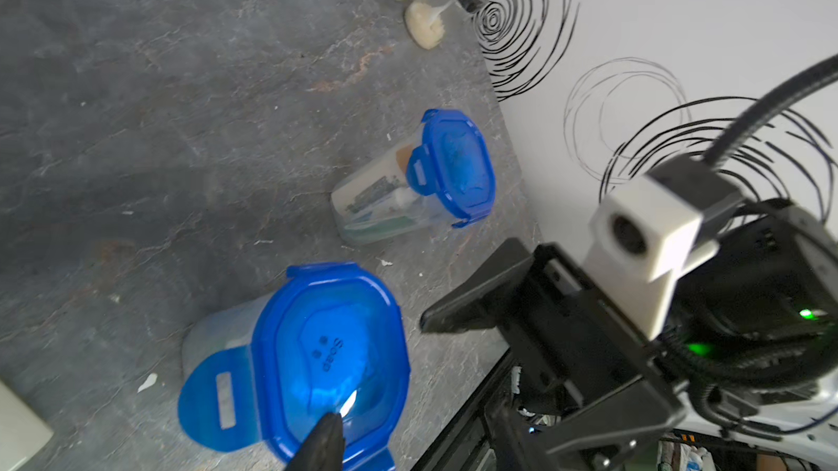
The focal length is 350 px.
Along the approach direction, how far is the blue lid at (449, 170) past the fingertips in mm?
187

Shift the hand to face the blue lid at (449, 170): how much over and up or down in mm?
right by 25, up by 3

